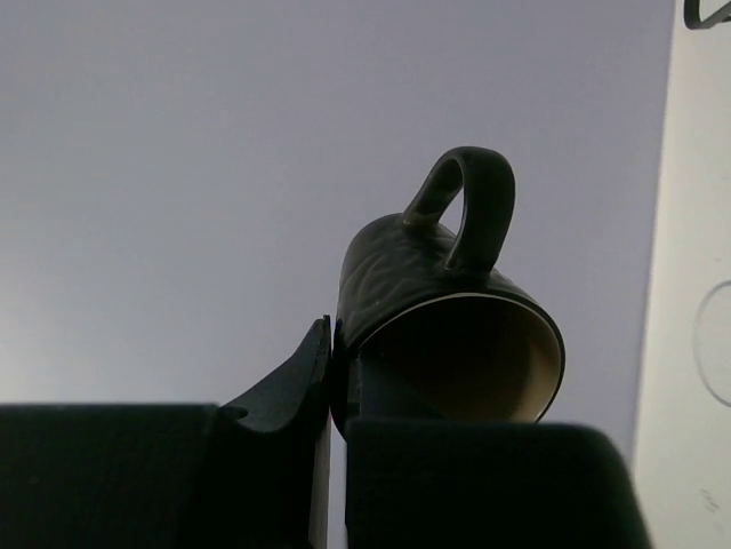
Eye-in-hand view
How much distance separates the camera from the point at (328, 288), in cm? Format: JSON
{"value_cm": 62.3}
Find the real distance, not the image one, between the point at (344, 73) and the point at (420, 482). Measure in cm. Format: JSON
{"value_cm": 63.0}
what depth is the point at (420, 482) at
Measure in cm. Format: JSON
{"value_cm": 3.1}
